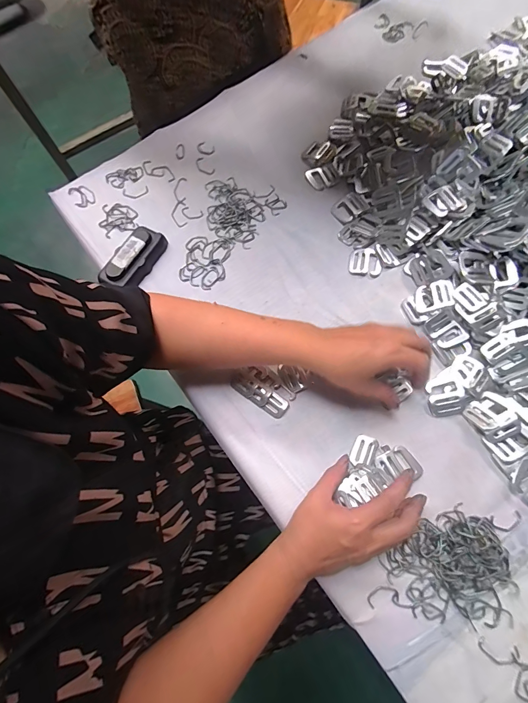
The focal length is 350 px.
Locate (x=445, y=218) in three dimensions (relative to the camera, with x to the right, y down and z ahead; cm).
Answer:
(23.8, -17.5, 46.4)

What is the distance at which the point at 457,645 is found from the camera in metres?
0.340

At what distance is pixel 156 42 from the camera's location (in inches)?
21.36

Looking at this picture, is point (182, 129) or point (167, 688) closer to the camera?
point (167, 688)

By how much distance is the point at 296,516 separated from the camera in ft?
1.168

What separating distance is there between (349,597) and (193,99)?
757 mm

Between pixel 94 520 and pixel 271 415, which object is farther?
pixel 271 415

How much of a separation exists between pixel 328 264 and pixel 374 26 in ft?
1.742

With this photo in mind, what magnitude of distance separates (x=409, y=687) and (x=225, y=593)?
0.641ft

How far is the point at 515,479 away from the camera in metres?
0.381

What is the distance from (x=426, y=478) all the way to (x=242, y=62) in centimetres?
70.1

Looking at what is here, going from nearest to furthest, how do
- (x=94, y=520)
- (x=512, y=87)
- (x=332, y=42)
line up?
(x=94, y=520) → (x=512, y=87) → (x=332, y=42)

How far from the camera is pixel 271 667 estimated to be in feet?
3.369

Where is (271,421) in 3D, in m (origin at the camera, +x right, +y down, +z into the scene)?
(0.009, 0.084, 0.418)

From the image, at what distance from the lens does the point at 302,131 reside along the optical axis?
56.4 centimetres

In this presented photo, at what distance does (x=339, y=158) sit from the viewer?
54.9 cm

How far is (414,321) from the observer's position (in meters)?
0.450

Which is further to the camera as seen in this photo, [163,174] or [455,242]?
[163,174]

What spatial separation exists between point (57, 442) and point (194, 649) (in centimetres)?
22.5

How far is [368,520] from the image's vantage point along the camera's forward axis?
32.4 cm

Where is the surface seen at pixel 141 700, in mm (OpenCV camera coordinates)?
(-95, 270, 273)

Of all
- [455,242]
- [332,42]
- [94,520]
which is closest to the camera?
[94,520]

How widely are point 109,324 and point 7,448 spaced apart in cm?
12.4
